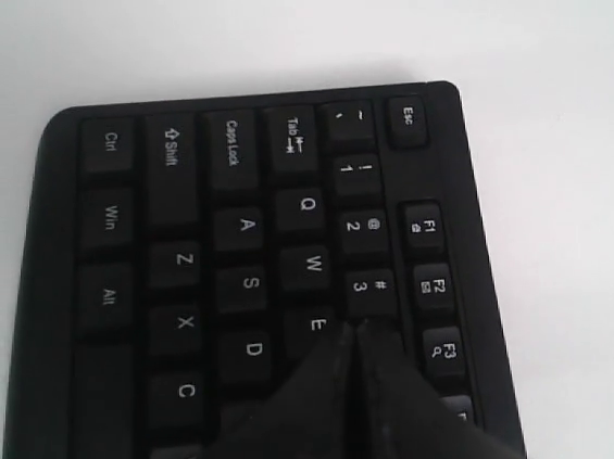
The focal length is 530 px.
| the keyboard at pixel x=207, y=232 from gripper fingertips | 70 mm. |
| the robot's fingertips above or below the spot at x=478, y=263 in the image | Below. |
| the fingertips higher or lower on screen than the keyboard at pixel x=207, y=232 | Lower. |
